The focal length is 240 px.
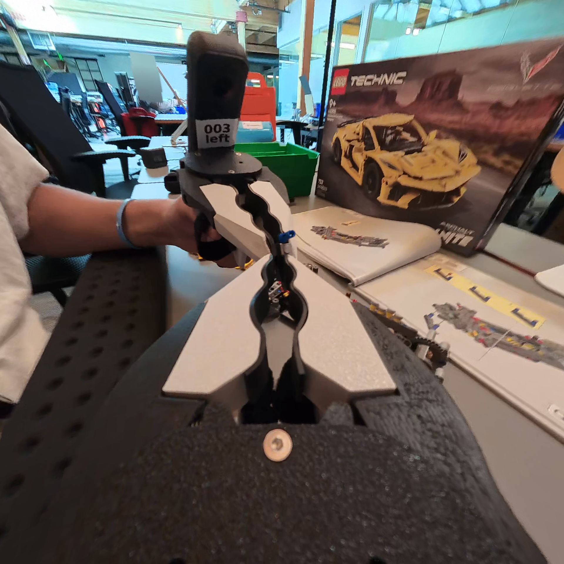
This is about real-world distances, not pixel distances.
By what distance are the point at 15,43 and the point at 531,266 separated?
7.237m

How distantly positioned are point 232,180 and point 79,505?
0.715 feet

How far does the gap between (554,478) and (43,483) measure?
318mm

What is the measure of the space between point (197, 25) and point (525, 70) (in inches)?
266.85

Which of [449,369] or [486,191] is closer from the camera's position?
[449,369]

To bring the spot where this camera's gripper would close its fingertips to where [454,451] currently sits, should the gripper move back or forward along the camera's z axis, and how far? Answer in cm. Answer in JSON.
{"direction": "back", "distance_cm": 10.0}

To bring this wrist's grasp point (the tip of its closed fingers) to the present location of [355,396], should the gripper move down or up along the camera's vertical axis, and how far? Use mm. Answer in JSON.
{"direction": "down", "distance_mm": 46}

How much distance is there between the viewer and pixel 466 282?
0.328 meters

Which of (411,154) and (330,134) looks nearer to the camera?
(411,154)

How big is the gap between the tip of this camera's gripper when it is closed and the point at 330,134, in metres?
0.512

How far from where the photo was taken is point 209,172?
0.671ft

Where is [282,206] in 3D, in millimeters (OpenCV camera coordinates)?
(0, -62, 196)

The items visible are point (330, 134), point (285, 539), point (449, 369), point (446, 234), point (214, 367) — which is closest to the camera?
point (285, 539)

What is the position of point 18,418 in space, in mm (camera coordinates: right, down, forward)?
(-180, 93, 161)

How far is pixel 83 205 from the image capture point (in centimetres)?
30.8

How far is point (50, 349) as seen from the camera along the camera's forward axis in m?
0.206

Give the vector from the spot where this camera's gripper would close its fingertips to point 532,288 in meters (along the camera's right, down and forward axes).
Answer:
(0.346, 0.024, 0.174)

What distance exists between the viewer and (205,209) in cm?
17.9

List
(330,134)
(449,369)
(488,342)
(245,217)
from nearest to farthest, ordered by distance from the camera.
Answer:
(245,217)
(449,369)
(488,342)
(330,134)

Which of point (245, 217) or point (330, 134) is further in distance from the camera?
point (330, 134)

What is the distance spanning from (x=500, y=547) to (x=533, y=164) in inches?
18.13

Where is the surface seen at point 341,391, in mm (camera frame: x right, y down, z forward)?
(16, 30, 64)

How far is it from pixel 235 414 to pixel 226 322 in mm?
30

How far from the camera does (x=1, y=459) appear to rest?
0.143m

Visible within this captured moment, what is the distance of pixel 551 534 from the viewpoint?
0.137 meters

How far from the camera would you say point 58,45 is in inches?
163.36

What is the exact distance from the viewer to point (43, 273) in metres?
0.359
